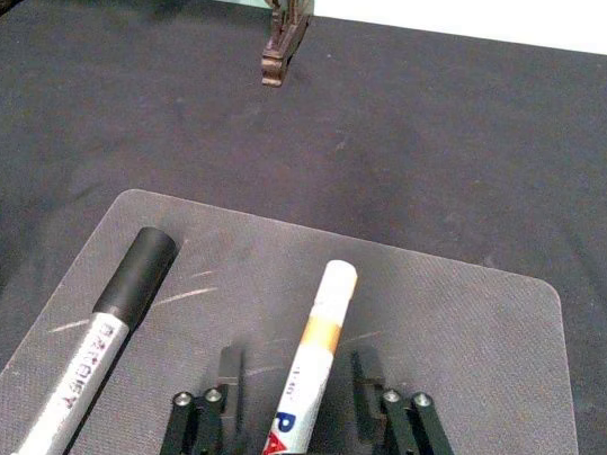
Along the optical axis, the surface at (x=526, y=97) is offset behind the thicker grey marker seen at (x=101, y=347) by one hundred twenty-one millimetres.
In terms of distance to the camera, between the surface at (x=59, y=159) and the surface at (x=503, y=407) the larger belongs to the surface at (x=59, y=159).
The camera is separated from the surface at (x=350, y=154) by two hundred sixty-two millimetres.
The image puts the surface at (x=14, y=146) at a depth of two hundred sixty-one millimetres.
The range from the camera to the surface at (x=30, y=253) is two hundred sixteen millimetres.
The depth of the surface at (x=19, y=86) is two hundred ninety-seven millimetres.
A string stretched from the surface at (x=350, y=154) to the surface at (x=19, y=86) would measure two hundred thirty-six millimetres.
